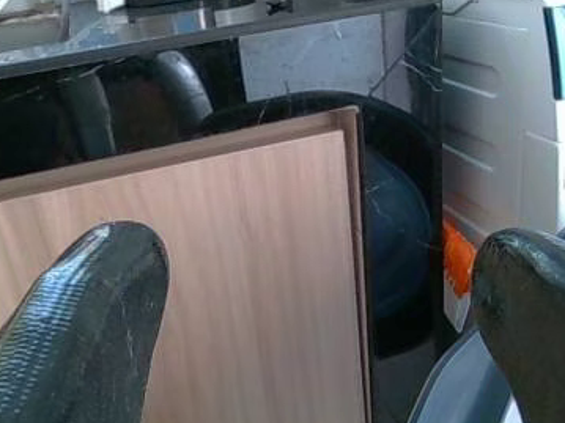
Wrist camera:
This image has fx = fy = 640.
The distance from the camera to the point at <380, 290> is 70.9 cm.
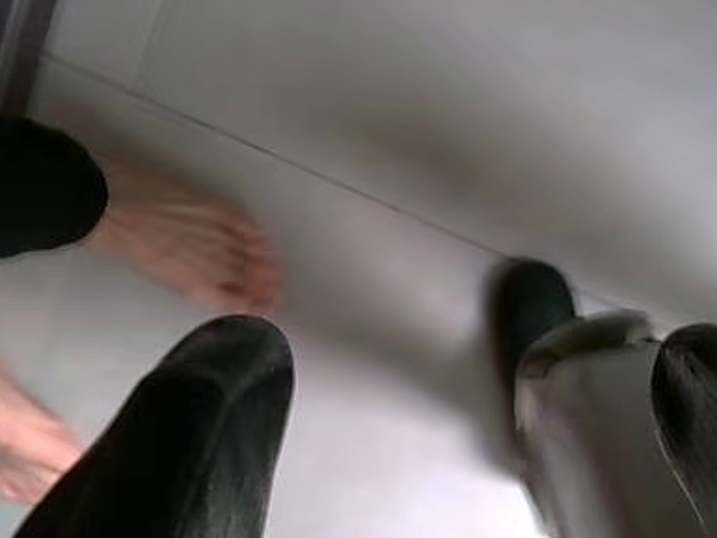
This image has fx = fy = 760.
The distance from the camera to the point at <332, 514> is 65.4 cm.
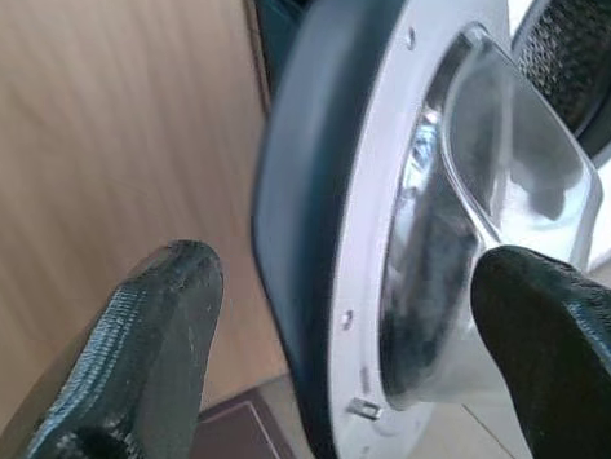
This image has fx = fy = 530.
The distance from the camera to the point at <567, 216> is 47.4 cm.
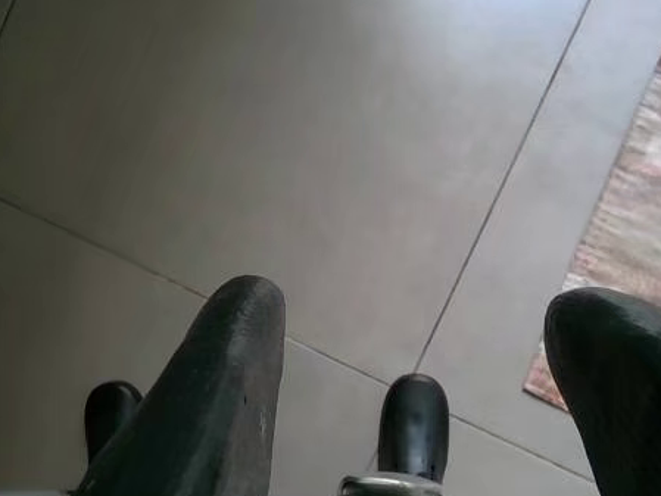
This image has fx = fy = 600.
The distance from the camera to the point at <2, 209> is 68.4 cm.
